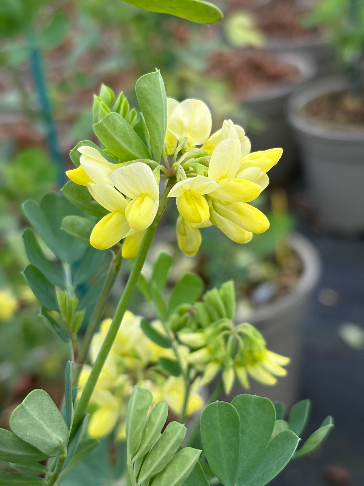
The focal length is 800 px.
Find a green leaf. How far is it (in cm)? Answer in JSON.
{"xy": [154, 109], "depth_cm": 18.0}
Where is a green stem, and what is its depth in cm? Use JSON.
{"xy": [118, 315], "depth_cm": 18.5}
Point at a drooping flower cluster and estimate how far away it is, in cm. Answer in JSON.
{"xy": [190, 179], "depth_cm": 17.6}
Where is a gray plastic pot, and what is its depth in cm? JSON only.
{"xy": [285, 326], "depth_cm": 56.6}
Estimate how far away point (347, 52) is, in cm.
80.0
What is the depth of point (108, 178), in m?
0.181
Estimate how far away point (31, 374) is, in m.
0.538
